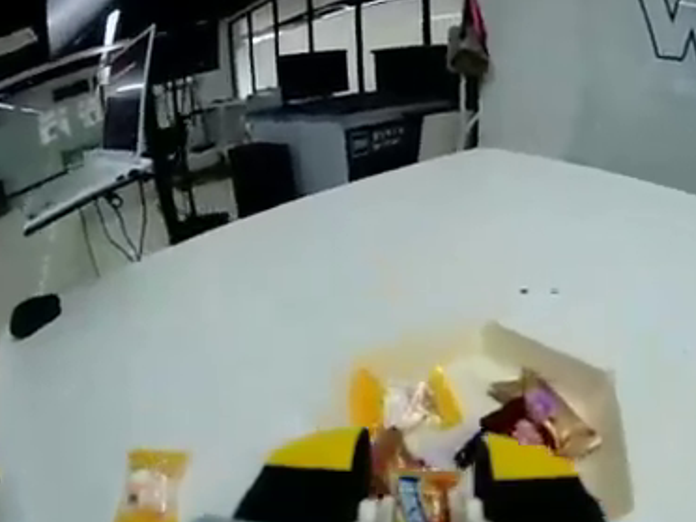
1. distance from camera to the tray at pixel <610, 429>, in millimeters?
That's 192 millimeters.
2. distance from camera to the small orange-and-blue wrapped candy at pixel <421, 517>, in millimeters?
That's 99 millimeters.
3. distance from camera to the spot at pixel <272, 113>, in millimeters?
That's 2559 millimeters.
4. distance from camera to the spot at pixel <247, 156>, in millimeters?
That's 2525 millimeters.
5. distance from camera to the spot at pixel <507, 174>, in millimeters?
That's 775 millimeters.
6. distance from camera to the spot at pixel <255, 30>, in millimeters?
That's 5107 millimeters.
